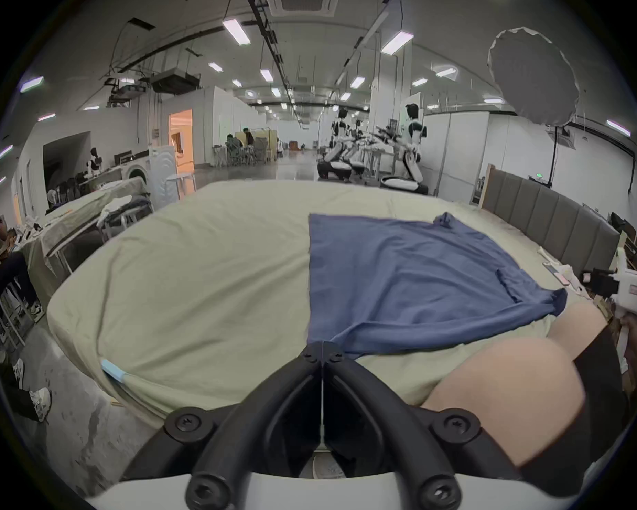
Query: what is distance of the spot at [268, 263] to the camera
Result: approximately 34.3 centimeters
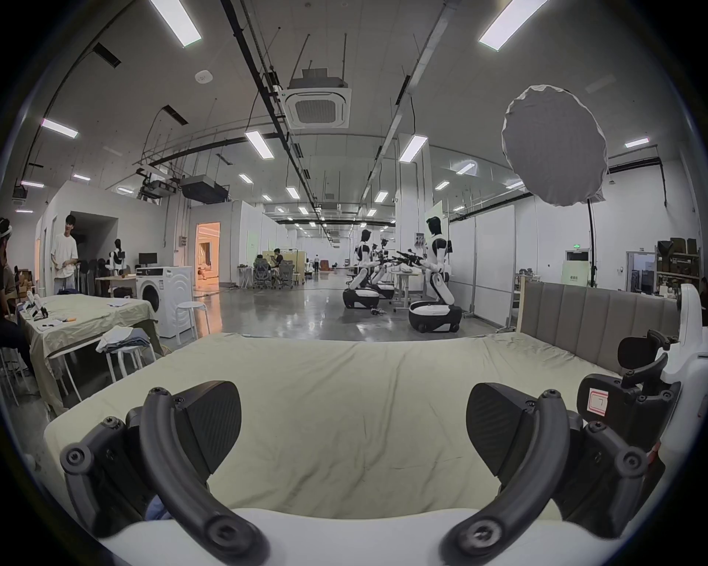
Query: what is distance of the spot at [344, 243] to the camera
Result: approximately 840.7 centimeters
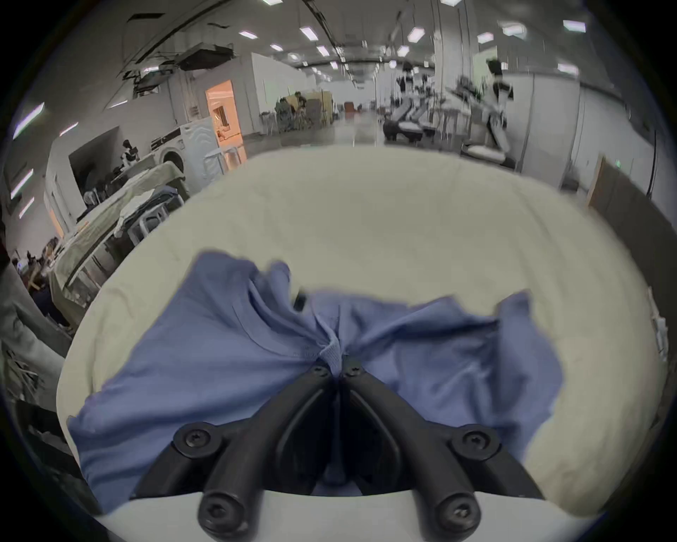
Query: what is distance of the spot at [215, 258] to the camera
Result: approximately 20.9 centimeters
